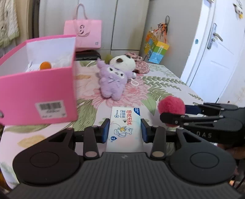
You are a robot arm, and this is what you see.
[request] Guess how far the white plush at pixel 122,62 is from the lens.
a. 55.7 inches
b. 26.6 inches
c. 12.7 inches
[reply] c
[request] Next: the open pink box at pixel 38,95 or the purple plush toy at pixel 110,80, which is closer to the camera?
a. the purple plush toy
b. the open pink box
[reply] b
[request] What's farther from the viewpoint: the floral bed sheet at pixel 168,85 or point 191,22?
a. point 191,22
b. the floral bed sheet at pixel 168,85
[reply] a
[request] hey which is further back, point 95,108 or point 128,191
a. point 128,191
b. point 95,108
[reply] b
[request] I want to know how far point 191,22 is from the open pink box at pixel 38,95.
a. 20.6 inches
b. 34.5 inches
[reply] b
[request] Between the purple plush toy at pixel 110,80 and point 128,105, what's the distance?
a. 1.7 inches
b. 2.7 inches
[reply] b
